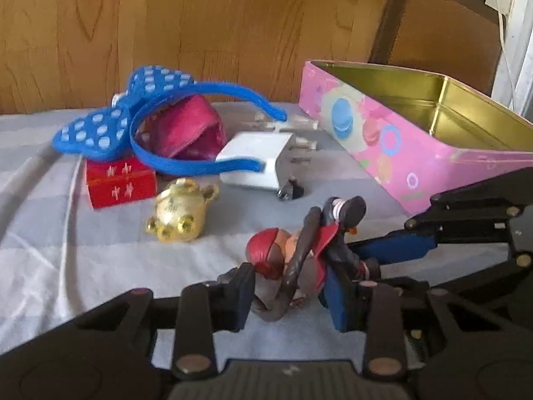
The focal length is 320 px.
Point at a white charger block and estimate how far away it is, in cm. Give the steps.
Position in the image: (270, 149)
Edges: (218, 154), (290, 162)
Size in pixels = √((290 - 218)² + (162 - 154)²) = 72 px
Actual size ≈ 5.6 cm
Distance = focal length · actual size / size in pixels = 320 · 5.6 / 72 = 24.9 cm
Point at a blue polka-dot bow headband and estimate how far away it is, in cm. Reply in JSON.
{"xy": [101, 135], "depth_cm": 22.0}
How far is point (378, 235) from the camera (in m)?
0.225
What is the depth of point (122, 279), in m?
0.160
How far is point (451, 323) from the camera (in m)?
0.073
